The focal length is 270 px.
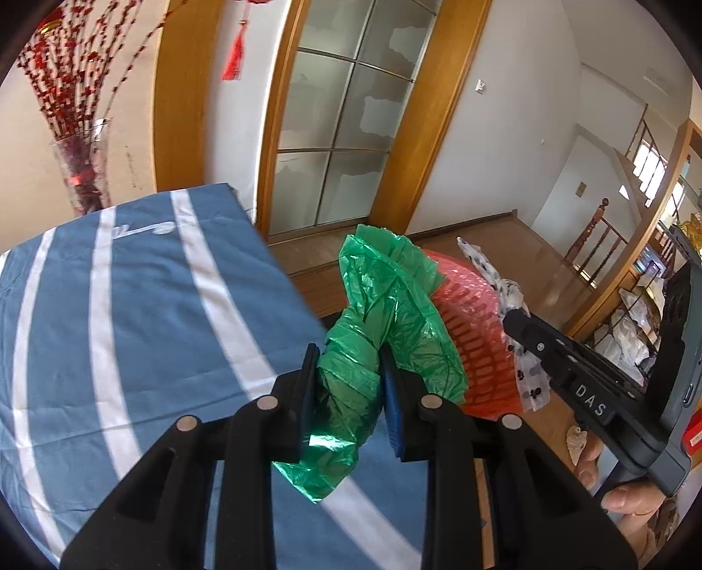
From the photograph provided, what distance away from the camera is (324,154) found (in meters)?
1.31

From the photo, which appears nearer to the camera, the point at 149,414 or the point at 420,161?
the point at 149,414

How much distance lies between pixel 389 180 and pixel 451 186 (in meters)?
0.48

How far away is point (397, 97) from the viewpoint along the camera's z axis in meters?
1.27

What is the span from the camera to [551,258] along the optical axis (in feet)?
9.32

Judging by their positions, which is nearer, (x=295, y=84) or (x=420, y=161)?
(x=295, y=84)

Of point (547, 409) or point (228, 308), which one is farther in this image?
point (547, 409)

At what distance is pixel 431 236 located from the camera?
6.769ft

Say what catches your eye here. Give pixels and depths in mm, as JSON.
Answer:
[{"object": "white bag", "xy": [509, 290], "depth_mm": 175}, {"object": "red basket", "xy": [478, 342], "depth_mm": 424}, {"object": "blue striped table", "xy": [132, 307], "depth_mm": 206}, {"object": "crumpled green plastic bag", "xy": [386, 316], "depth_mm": 118}]

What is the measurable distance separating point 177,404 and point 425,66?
1763 millimetres

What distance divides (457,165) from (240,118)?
1.47m

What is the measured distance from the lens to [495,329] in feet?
1.28

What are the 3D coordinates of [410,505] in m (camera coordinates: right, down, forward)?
(0.047, 0.166, 0.151)

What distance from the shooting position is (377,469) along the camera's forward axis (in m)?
0.17

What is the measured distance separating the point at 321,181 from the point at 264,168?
0.64 m

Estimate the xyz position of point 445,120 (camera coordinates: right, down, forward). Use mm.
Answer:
(529, -910, 1204)

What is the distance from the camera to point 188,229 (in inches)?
12.25

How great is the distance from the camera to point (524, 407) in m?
0.15
